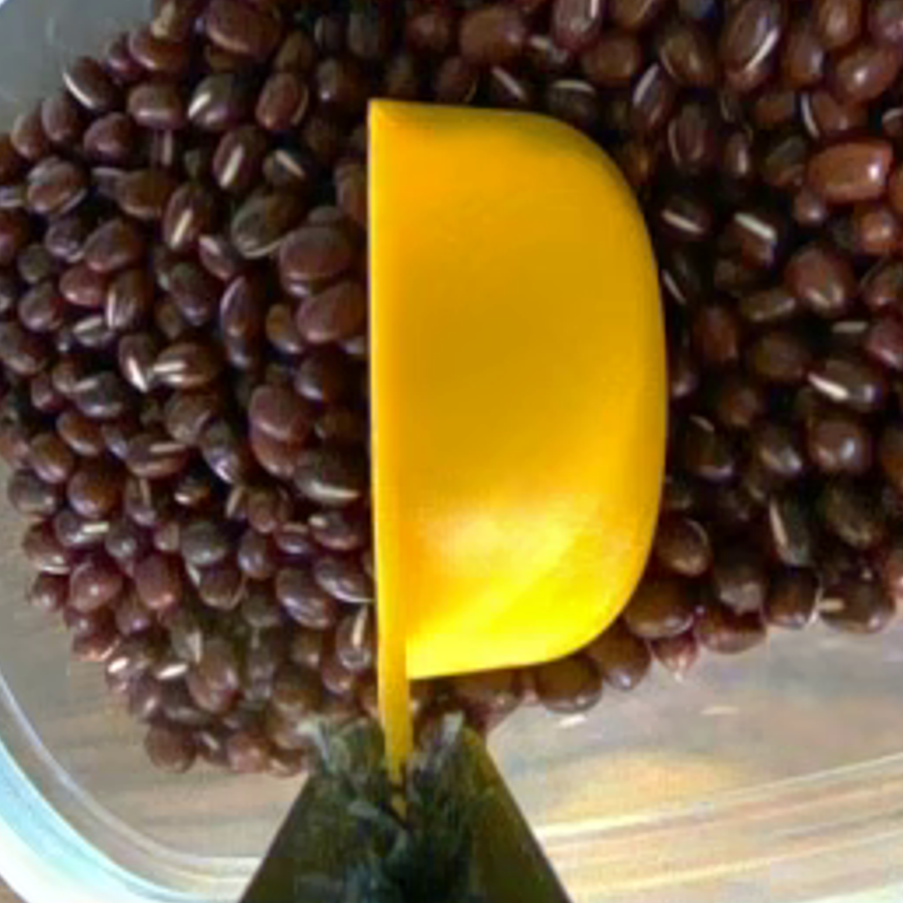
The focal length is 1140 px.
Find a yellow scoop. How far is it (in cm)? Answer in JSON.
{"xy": [516, 281], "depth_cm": 10.2}
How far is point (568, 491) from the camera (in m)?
0.102
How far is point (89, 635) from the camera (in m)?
0.152
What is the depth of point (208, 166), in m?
0.134
